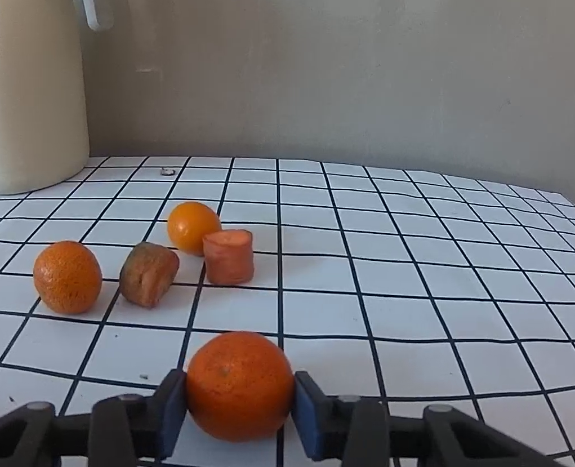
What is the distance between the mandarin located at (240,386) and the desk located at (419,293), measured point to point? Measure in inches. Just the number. 6.6
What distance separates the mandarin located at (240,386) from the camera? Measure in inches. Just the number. 4.8
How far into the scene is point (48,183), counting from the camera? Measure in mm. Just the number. 363
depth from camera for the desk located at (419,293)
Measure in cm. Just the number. 25.8
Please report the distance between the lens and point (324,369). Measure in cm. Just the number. 19.4
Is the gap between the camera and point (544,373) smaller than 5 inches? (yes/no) no
